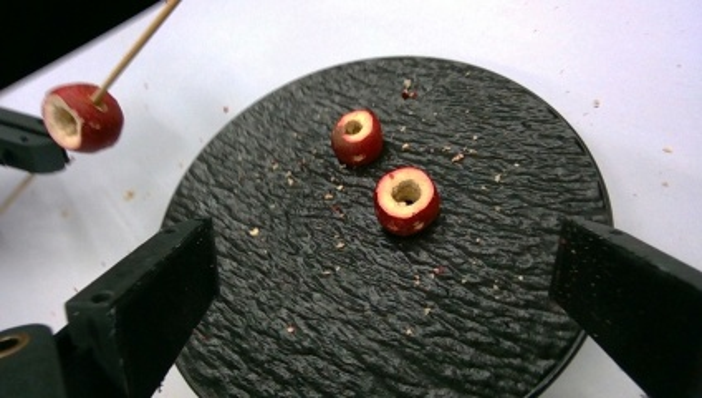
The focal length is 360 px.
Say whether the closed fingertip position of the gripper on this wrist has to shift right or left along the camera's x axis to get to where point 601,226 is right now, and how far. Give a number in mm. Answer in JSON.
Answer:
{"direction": "right", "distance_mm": 48}

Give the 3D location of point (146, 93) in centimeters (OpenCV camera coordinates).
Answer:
(-18.1, -9.3, 31.8)

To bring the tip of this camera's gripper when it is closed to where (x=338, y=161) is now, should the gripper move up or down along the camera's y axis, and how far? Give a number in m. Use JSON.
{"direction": "up", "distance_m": 0.027}

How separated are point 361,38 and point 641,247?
0.261 metres

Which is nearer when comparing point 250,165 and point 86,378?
point 86,378

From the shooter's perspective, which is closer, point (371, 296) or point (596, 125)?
point (371, 296)

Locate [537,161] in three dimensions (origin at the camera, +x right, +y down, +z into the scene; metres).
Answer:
(0.087, -0.017, 0.166)

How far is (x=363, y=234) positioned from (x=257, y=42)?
0.236 metres

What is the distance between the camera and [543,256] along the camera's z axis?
142 millimetres

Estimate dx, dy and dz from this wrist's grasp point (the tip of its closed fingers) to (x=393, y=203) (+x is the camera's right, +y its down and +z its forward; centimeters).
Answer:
(1.0, -0.5, 4.6)

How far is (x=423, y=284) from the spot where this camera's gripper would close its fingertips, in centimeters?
5.5

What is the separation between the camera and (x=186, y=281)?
74 mm

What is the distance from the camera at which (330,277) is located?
166mm

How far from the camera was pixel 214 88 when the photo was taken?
0.974ft

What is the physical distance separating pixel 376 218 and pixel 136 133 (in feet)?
0.742

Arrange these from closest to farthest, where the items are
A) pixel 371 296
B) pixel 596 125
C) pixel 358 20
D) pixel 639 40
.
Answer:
pixel 371 296, pixel 596 125, pixel 639 40, pixel 358 20

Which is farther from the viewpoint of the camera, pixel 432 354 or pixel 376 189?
pixel 376 189

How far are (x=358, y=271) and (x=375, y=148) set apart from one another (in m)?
0.066

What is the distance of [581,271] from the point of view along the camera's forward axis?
80 mm

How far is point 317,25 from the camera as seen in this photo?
0.316 metres

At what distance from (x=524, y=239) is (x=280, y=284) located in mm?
109

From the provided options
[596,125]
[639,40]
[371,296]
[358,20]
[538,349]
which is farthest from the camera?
[358,20]

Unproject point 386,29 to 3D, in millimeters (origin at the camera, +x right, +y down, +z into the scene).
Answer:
(29, -135, 287)

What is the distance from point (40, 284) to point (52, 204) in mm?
69

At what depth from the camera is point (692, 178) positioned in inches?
6.38

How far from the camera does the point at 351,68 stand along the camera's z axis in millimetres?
231

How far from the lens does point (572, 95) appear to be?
0.205 meters
